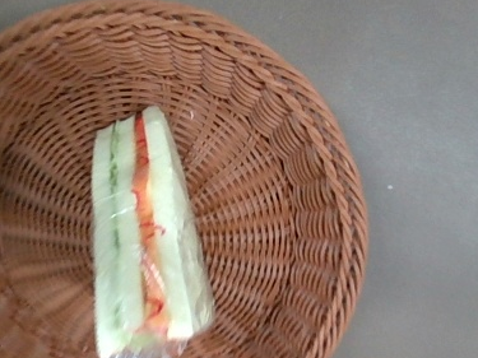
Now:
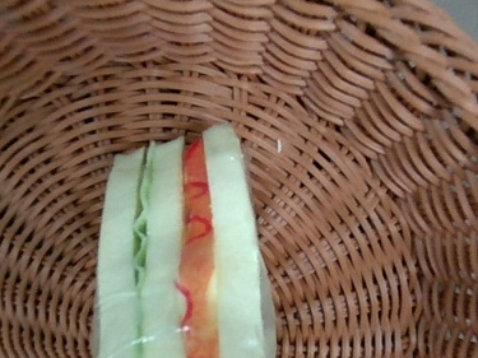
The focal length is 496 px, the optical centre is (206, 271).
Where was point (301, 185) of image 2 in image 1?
[207, 136]
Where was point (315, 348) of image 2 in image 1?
[230, 236]
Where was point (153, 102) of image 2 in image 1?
[117, 97]
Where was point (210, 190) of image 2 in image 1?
[147, 141]
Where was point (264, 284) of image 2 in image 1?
[180, 189]
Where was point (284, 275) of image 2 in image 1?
[204, 192]
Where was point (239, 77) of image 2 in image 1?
[164, 77]
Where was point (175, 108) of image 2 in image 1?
[130, 100]
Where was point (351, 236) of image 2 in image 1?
[241, 164]
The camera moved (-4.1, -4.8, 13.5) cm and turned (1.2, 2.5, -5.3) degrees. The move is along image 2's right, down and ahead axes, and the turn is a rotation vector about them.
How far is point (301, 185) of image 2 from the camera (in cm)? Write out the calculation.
Match in image 1: (207, 136)
Lens distortion: small
Corrected for the turn = (207, 136) rotated by (-1.2, -2.5, 5.3) degrees = (197, 147)
Shift in x = 197 - 301 = -104 px
Pixels from centre = 197 - 206 = -9 px
Depth = (focal length * move right - pixels from centre * move ahead) / shift = (496 * (-4.1) - (-9) * 13.5) / (-104) = (-2033.6 - (-121.5)) / (-104) = -1912.1 / (-104) = 18.4 cm
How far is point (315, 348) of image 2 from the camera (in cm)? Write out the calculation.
Match in image 1: (230, 236)
Lens distortion: small
Corrected for the turn = (230, 236) rotated by (-1.2, -2.5, 5.3) degrees = (211, 248)
Shift in x = 211 - 315 = -104 px
Pixels from centre = 211 - 206 = 5 px
Depth = (focal length * move right - pixels from centre * move ahead) / shift = (496 * (-4.1) - 5 * 13.5) / (-104) = (-2033.6 - 67.5) / (-104) = -2101.1 / (-104) = 20.2 cm
